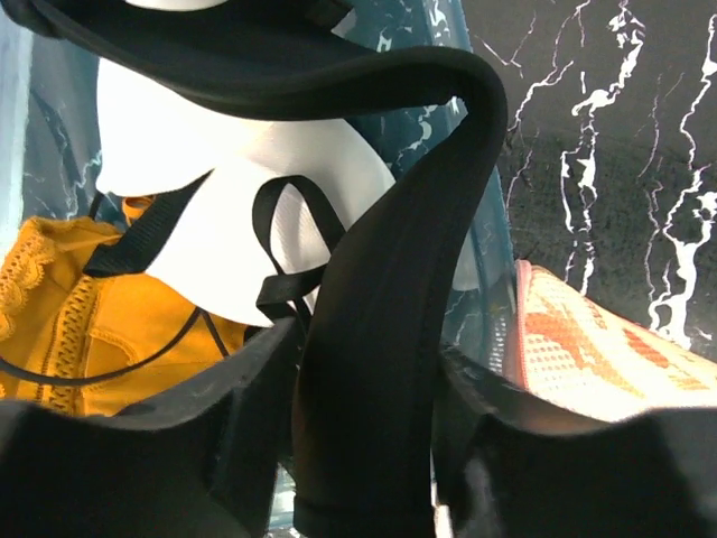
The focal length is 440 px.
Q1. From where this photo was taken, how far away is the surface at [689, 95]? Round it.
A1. About 23 centimeters

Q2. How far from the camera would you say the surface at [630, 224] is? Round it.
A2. About 24 centimeters

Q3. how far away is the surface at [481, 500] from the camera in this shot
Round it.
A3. About 9 centimeters

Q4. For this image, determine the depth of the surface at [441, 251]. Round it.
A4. About 13 centimeters

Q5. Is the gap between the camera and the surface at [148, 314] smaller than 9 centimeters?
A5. No

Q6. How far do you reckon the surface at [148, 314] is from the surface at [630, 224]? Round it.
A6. About 26 centimeters

